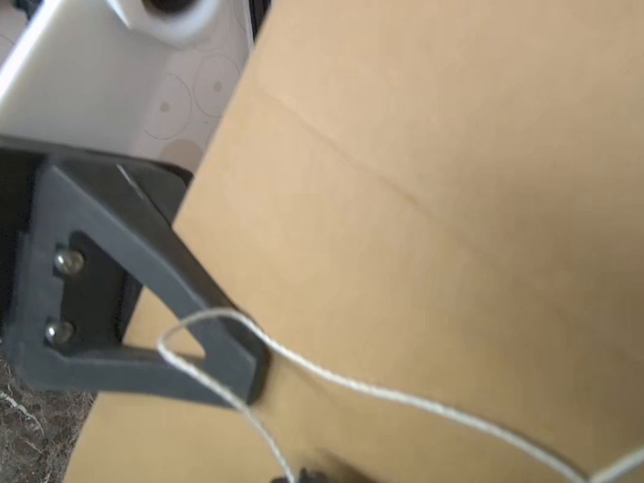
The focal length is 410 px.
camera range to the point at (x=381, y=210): 0.087 m
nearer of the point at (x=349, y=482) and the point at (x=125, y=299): The point at (x=349, y=482)
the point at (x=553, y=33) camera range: 0.071 m
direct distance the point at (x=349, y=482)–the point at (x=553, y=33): 0.095 m
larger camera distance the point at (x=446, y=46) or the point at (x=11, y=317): The point at (x=11, y=317)
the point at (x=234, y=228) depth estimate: 0.106 m
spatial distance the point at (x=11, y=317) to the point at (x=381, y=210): 0.116 m
